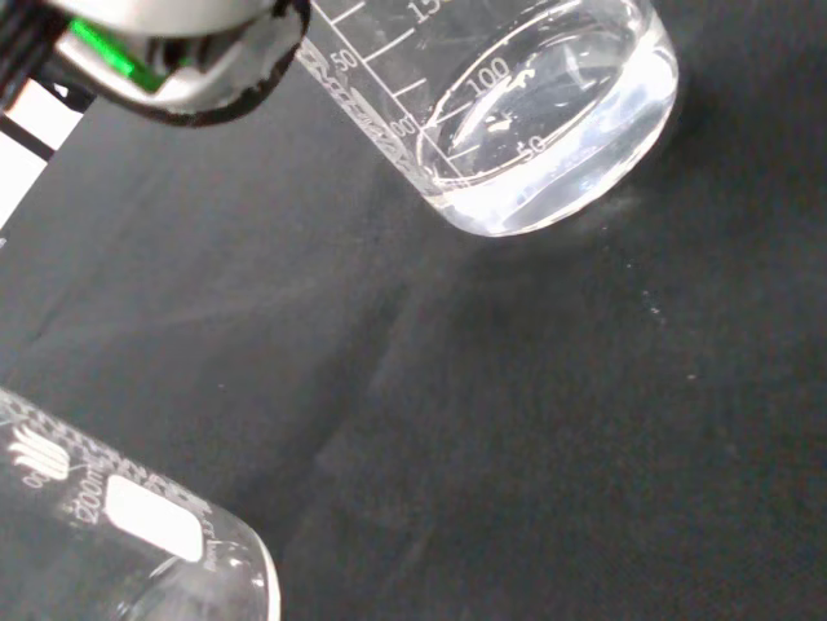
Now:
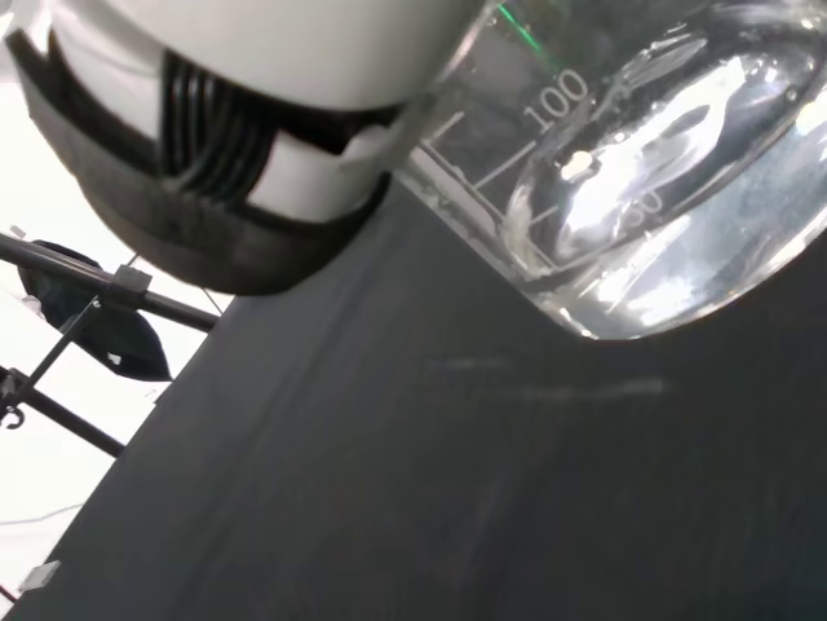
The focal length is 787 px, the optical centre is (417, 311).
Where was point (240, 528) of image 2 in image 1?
[170, 186]
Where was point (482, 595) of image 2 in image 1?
[374, 202]
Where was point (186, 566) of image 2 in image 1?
[120, 222]
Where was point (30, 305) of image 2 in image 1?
out of view
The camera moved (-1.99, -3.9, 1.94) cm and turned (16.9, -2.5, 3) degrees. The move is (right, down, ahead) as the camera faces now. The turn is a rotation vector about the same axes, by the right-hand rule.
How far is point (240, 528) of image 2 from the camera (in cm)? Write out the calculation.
Same point in image 1: (170, 186)
Lens distortion: small
With the camera's turn undone = (170, 186) rotated by (-16.9, 2.5, -3) degrees = (208, 432)
Disparity in y = 432 - 528 = -96 px
Pixels from centre = 432 - 311 = 121 px
Depth = (focal length * move down - pixels from centre * move ahead) / disparity = (787 * (-3.9) - 121 * 1.94) / (-96) = (-3069.3 - 234.74) / (-96) = -3304.04 / (-96) = 34.4 cm
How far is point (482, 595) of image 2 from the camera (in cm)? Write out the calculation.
Same point in image 1: (374, 202)
Lens distortion: small
With the camera's turn undone = (374, 202) rotated by (-16.9, 2.5, -3) degrees = (409, 437)
Disparity in y = 437 - 595 = -158 px
Pixels from centre = 437 - 311 = 126 px
Depth = (focal length * move down - pixels from centre * move ahead) / disparity = (787 * (-3.9) - 126 * 1.94) / (-158) = (-3069.3 - 244.44) / (-158) = -3313.74 / (-158) = 21.0 cm
